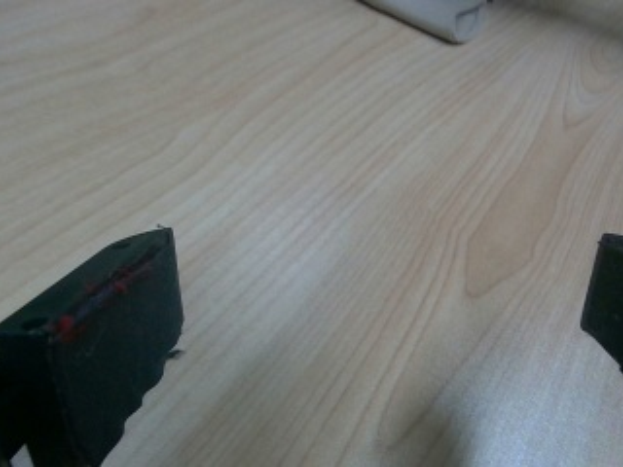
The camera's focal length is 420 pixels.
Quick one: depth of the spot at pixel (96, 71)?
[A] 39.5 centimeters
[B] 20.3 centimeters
B
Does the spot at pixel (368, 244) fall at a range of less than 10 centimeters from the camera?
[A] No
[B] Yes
A
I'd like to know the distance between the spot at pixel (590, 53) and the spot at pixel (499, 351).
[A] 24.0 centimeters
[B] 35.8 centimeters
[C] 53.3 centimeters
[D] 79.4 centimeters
A
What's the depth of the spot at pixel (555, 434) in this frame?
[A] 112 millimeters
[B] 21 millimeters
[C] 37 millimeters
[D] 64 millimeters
A
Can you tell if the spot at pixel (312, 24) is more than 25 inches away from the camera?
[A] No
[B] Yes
A
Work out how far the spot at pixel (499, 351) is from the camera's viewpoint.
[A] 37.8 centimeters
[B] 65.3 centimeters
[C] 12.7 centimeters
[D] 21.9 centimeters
C
